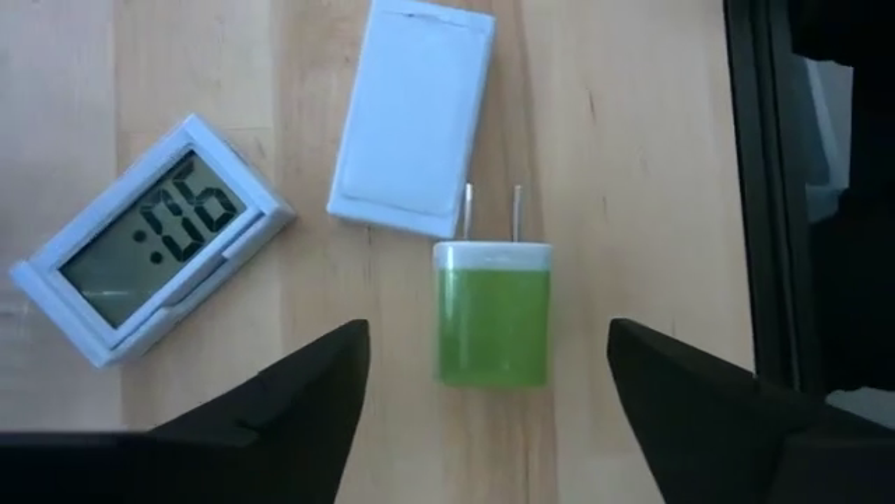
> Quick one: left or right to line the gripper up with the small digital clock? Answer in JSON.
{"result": "left"}
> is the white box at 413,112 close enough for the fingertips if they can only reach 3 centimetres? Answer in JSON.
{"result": false}
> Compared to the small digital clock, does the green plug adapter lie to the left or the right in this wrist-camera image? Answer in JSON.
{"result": "right"}
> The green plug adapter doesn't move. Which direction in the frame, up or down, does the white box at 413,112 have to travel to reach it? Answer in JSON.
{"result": "down"}
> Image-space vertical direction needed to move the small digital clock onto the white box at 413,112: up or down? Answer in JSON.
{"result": "up"}
